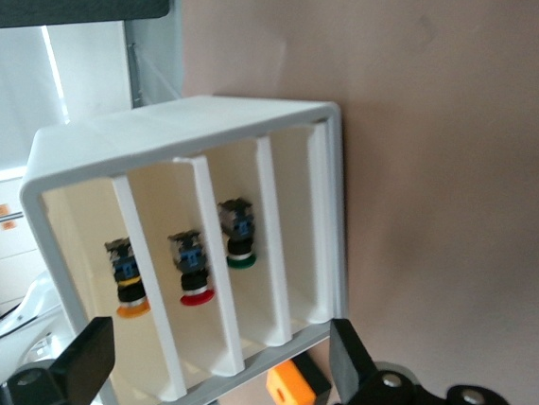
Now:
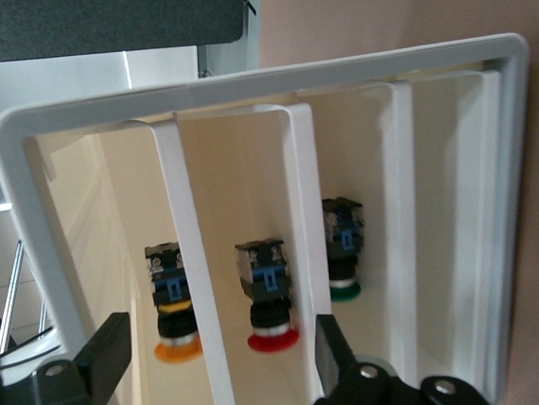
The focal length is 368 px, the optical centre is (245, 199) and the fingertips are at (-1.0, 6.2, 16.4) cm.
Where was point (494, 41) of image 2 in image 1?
[316, 108]
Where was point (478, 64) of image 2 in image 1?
[310, 121]
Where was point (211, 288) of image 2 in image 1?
[153, 268]
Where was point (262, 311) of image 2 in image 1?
[188, 279]
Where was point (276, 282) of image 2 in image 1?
[196, 260]
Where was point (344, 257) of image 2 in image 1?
[243, 239]
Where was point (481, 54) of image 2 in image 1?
[310, 116]
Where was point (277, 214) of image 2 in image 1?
[194, 215]
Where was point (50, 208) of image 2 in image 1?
[55, 235]
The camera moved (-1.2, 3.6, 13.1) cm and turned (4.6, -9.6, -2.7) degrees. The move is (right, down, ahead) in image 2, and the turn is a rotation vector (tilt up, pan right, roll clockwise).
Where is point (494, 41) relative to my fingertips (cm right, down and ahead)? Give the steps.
In image 1: (316, 108)
Lens distortion: small
Corrected for the turn = (316, 108) rotated by (-4.6, 9.6, 2.7) degrees = (385, 140)
Shift in x = 385 - 494 = -109 px
Pixels from centre = 385 - 245 = 140 px
Depth = (focal length * move right - pixels from centre * move ahead) / shift = (368 * (-1.2) - 140 * 13.1) / (-109) = (-441.6 - 1834) / (-109) = -2275.6 / (-109) = 20.9 cm
Right of the camera ≈ 14.4 cm
Down from the camera ≈ -9.1 cm
From the fingertips = (right, down, depth) - fingertips = (14.4, -9.1, 20.9) - (-1.0, 6.2, 16.4) = (15.4, -15.3, 4.5) cm
Is that point where the fingertips would close? no
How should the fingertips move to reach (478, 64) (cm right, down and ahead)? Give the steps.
In image 1: (310, 121)
Lens distortion: small
Corrected for the turn = (310, 121) rotated by (-4.6, 9.6, 2.7) degrees = (378, 153)
Shift in x = 378 - 478 = -100 px
Pixels from centre = 378 - 245 = 133 px
Depth = (focal length * move right - pixels from centre * move ahead) / shift = (368 * (-1.2) - 133 * 13.1) / (-100) = (-441.6 - 1742.3) / (-100) = -2183.9 / (-100) = 21.8 cm
Right of the camera ≈ 14.0 cm
Down from the camera ≈ -8.1 cm
From the fingertips = (right, down, depth) - fingertips = (14.0, -8.1, 21.8) - (-1.0, 6.2, 16.4) = (15.0, -14.3, 5.4) cm
Is that point where the fingertips would close? no
